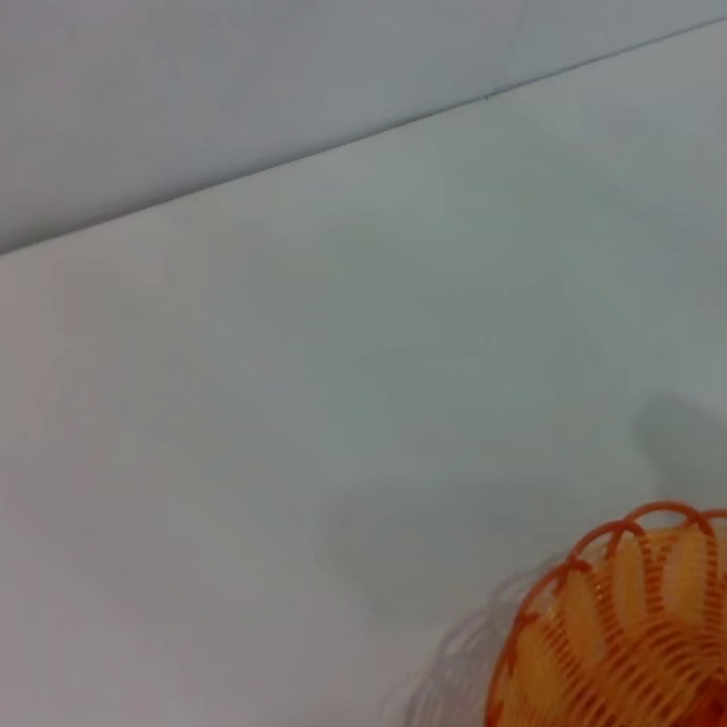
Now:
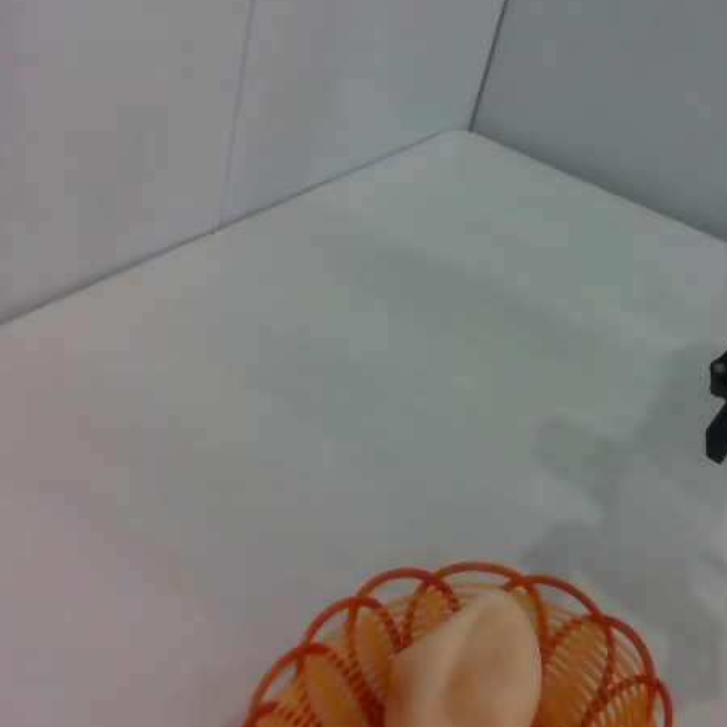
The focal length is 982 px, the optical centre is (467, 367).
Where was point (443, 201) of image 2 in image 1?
[724, 97]
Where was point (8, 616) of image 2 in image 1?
[279, 454]
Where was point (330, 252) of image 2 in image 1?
[603, 136]
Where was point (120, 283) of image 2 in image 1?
[400, 134]
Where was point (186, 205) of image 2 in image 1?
[476, 64]
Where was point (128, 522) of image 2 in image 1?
[390, 385]
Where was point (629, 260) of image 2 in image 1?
out of view
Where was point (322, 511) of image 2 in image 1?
[570, 414]
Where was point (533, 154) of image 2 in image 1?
out of view
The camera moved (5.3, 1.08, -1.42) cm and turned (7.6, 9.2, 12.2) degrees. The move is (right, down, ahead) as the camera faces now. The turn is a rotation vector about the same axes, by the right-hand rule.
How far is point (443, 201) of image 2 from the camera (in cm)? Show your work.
Match in image 1: (724, 97)
Lens distortion: small
Corrected for the turn = (724, 97) rotated by (-7.6, -9.2, -12.2) degrees = (511, 208)
Parallax in x = 511 - 443 = 68 px
Pixels from centre = 511 - 467 = 44 px
Depth = (focal length × move right - pixels from centre × move ahead) / parallax = (982 × 5.3 - 44 × (-1.42)) / 68 = (5204.6 - (-62.48)) / 68 = 5267.08 / 68 = 77.5 cm
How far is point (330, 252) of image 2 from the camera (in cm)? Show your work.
Match in image 1: (603, 136)
Lens distortion: small
Corrected for the turn = (603, 136) rotated by (-7.6, -9.2, -12.2) degrees = (407, 264)
Parallax in x = 407 - 330 = 77 px
Pixels from centre = 407 - 467 = -60 px
Depth = (focal length × move right - pixels from centre × move ahead) / parallax = (982 × 5.3 - (-60) × (-1.42)) / 77 = (5204.6 - 85.2) / 77 = 5119.4 / 77 = 66.5 cm
